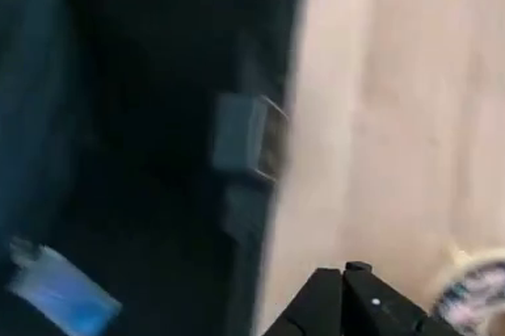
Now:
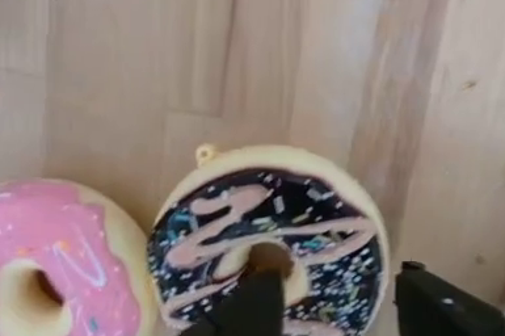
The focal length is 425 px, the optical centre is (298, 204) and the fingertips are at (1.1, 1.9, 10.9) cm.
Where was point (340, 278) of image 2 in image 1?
out of view
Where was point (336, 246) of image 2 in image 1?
out of view
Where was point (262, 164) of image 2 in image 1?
[503, 257]
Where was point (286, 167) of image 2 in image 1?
out of view
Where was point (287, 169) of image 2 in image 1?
out of view
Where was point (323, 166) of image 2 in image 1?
out of view
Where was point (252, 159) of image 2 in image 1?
[494, 254]
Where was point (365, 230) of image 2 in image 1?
out of view
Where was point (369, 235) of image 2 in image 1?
out of view
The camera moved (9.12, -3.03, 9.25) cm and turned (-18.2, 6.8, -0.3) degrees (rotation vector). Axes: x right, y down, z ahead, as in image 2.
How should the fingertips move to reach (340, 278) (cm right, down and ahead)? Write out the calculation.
Match in image 1: out of view, so can't triangulate
Estimated depth: about 13.7 cm
Right of the camera = (x - centre x) * depth / focal length = (340 - 298) * 13.7 / 425 = 1.4 cm
Down from the camera = (y - centre y) * depth / focal length = (278 - 204) * 13.7 / 425 = 2.4 cm
From the fingertips = (right, down, depth) - fingertips = (1.4, 2.4, 13.7) - (1.1, 1.9, 10.9) = (0.3, 0.5, 2.8) cm
Between the fingers? no
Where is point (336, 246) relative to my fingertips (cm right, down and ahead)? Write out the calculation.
Match in image 1: out of view, so can't triangulate
Estimated depth: about 13.4 cm
Right of the camera = (x - centre x) * depth / focal length = (336 - 298) * 13.4 / 425 = 1.2 cm
Down from the camera = (y - centre y) * depth / focal length = (246 - 204) * 13.4 / 425 = 1.3 cm
From the fingertips = (right, down, depth) - fingertips = (1.2, 1.3, 13.4) - (1.1, 1.9, 10.9) = (0.1, -0.6, 2.5) cm
Between the fingers? no
